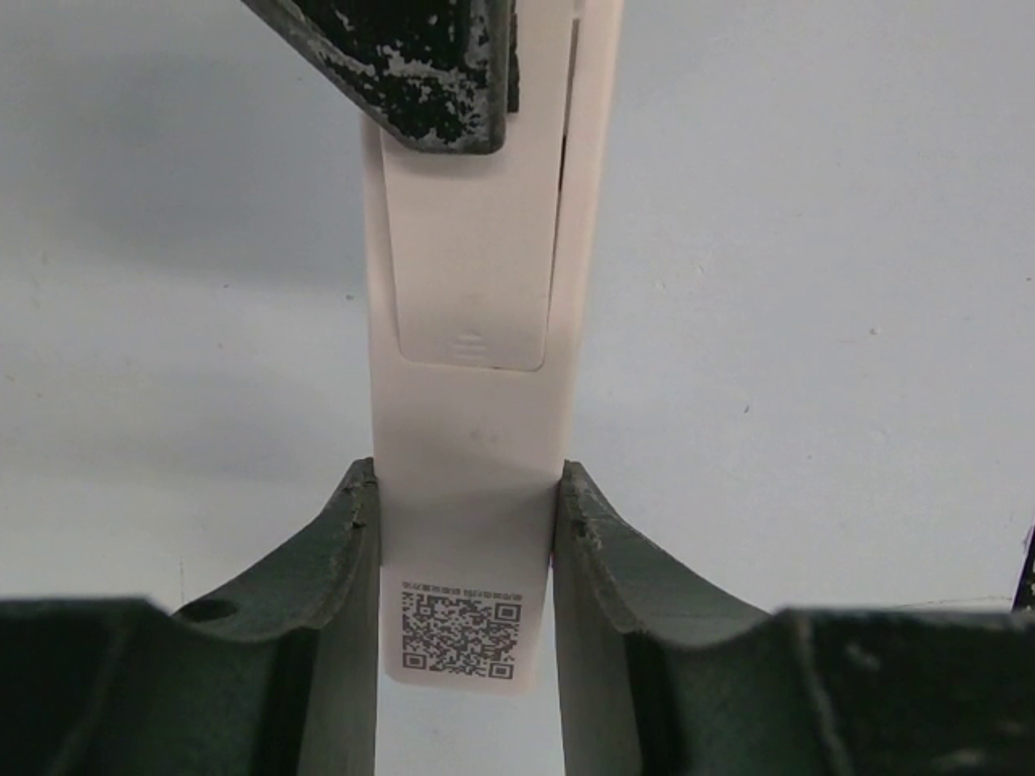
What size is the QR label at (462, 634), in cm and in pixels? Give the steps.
Real size: about 2.4 cm
Edges: (403, 629), (518, 640)
Apparent size = sqrt((518 - 403)^2 + (640 - 629)^2) = 116 px
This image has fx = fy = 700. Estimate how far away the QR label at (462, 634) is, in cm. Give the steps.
Distance = focal length * real size / apparent size = 700 * 2.4 / 116 = 14.5 cm
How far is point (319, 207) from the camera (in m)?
0.249
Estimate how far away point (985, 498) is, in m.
0.223
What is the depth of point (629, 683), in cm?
7.1
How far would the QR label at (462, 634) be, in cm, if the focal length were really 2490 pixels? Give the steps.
Distance = focal length * real size / apparent size = 2490 * 2.4 / 116 = 51.5 cm
